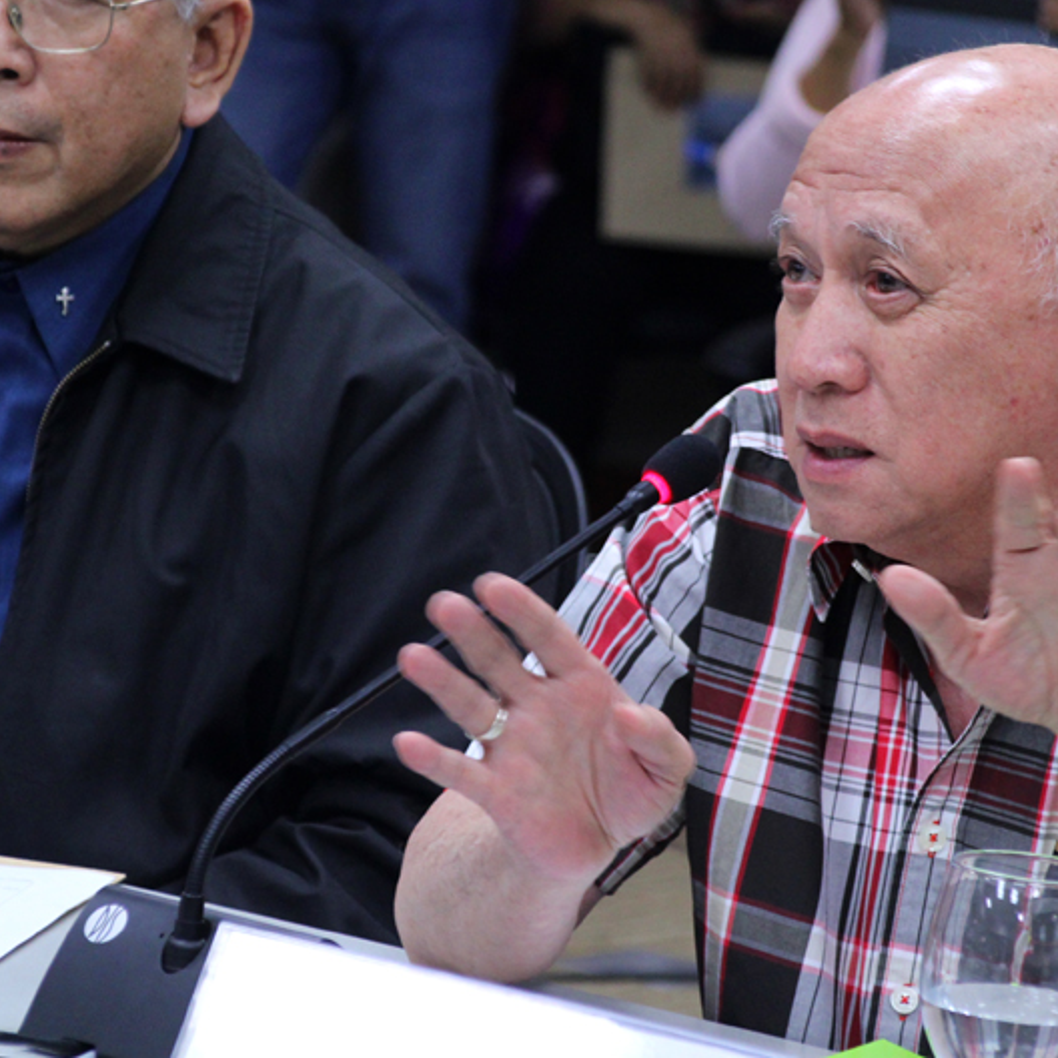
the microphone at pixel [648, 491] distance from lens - 123 centimeters.
